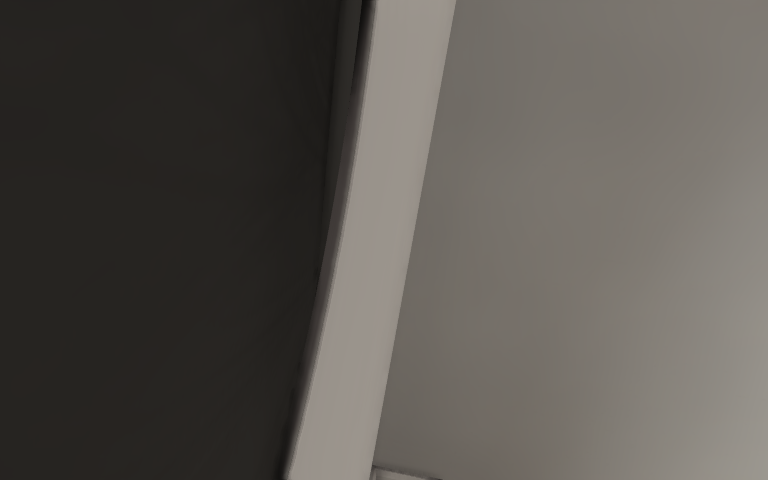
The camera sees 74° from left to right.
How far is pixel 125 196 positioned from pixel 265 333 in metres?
0.386

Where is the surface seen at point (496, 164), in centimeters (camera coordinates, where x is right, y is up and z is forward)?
(17.5, 11.7, 79.7)

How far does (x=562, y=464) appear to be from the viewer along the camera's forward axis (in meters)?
1.067

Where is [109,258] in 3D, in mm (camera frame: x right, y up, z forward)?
(-151, -10, 282)

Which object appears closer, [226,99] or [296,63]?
[226,99]

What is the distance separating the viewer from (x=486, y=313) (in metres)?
0.924

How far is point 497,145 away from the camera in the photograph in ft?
2.571

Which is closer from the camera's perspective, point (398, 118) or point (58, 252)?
point (398, 118)

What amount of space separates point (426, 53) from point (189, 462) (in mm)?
489

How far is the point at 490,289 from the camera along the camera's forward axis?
0.900 m

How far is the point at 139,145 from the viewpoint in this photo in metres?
0.291

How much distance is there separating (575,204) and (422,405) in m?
0.511

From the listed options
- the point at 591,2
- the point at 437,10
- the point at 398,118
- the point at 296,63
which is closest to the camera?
the point at 398,118

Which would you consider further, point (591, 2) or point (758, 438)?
point (758, 438)

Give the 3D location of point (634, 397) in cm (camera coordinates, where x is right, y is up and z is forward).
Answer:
(47.1, -29.6, 96.4)

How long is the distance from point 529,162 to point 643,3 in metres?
0.252

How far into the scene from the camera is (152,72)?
0.291 meters

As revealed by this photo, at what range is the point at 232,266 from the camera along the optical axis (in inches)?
18.91

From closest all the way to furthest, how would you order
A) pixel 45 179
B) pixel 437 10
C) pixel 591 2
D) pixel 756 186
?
pixel 437 10 < pixel 45 179 < pixel 591 2 < pixel 756 186

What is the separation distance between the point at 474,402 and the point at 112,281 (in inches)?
33.87

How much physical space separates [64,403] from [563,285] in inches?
30.42

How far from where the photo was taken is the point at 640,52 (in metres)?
0.699

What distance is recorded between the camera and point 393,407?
1.059 meters
